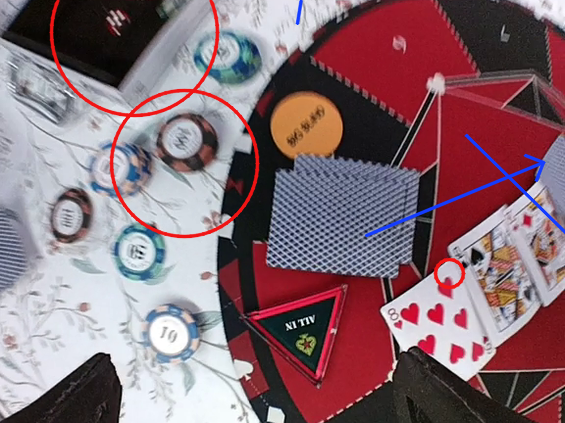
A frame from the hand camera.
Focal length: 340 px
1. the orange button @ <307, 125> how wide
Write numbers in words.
Five centimetres.
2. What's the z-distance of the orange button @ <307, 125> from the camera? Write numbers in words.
Twenty-two centimetres.
